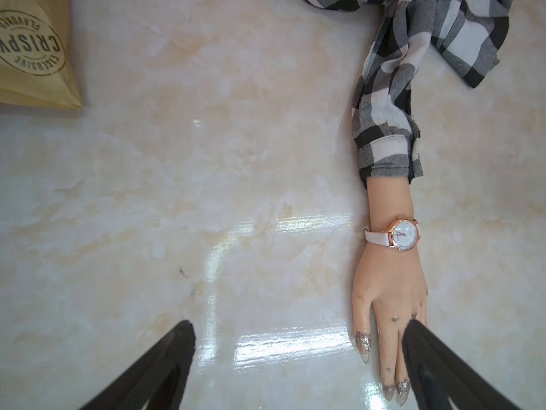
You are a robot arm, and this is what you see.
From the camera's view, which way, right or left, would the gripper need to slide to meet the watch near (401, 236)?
right
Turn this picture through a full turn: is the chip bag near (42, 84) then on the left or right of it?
left
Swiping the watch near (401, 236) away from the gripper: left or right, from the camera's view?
right
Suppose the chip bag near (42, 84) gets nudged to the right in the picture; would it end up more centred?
yes
